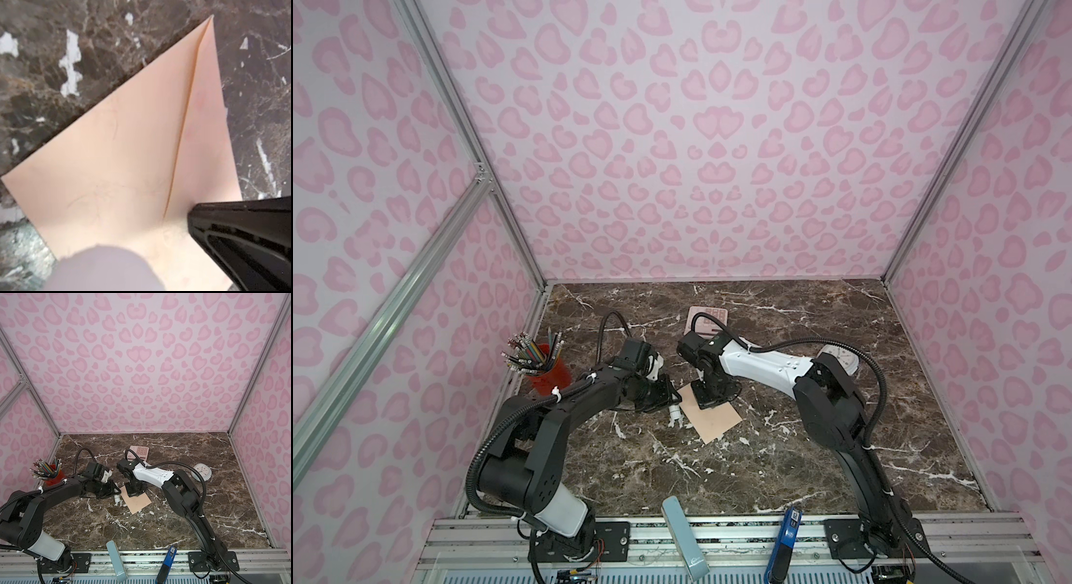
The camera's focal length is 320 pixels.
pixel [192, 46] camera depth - 14.8 cm
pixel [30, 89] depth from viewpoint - 10.1 cm
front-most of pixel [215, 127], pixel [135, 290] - pixel [135, 290]
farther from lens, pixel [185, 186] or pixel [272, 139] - pixel [272, 139]
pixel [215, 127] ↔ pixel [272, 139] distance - 6.5 cm
